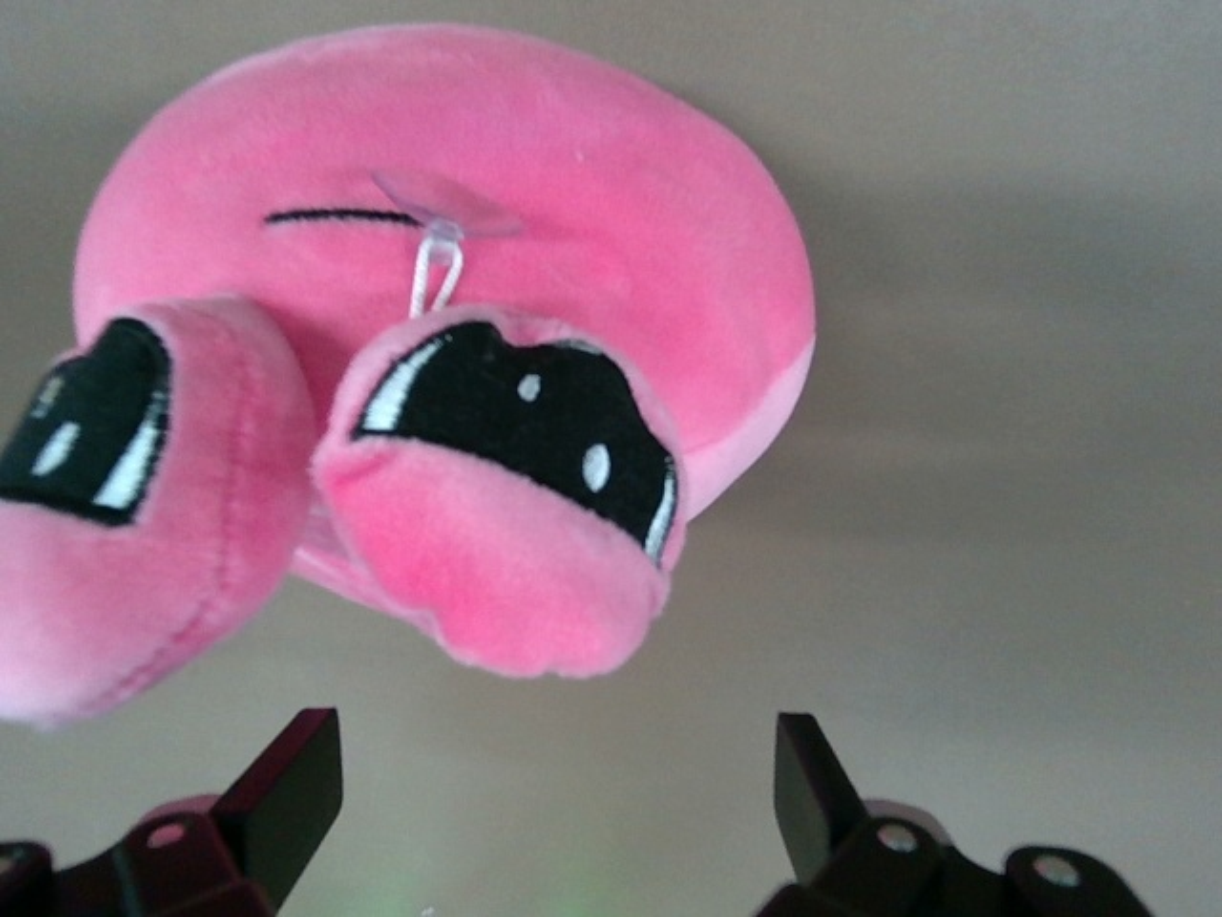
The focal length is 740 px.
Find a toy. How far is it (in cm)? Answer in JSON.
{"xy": [531, 392], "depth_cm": 10.8}
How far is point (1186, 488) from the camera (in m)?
0.296
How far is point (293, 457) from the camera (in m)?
0.113
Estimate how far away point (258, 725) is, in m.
0.386
